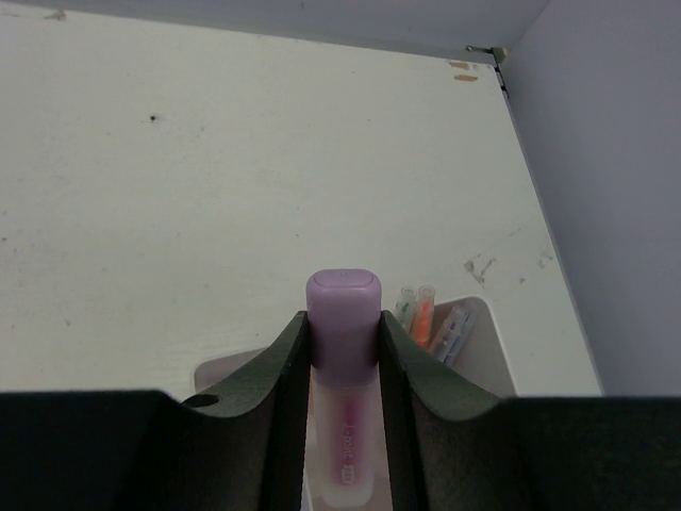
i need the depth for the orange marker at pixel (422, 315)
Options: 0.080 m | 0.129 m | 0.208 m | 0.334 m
0.208 m
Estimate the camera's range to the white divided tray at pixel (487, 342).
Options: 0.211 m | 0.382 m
0.211 m
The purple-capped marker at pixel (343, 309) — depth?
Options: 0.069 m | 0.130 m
0.130 m
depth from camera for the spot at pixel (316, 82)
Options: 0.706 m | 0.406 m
0.406 m
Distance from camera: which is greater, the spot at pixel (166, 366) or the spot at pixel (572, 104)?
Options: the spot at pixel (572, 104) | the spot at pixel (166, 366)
the spot at pixel (572, 104)
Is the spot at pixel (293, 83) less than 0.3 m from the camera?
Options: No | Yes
No
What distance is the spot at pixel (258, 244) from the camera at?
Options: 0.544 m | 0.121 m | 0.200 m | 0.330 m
0.330 m
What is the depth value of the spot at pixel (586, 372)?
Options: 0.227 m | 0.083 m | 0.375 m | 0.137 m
0.375 m
